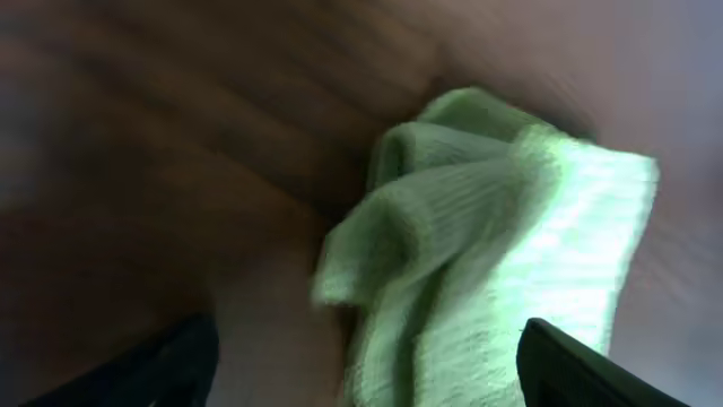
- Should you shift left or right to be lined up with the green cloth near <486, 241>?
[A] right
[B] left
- [A]
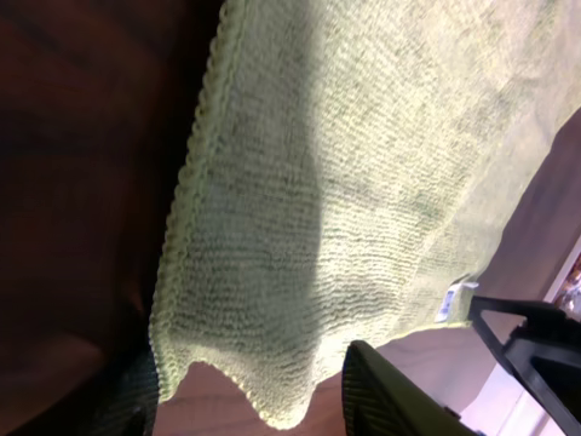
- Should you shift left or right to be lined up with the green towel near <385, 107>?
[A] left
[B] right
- [B]
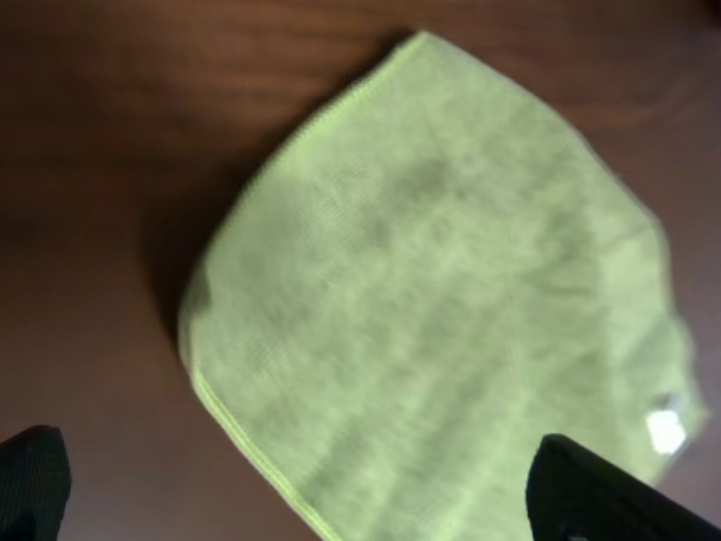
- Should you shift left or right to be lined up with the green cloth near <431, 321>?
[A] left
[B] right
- [B]
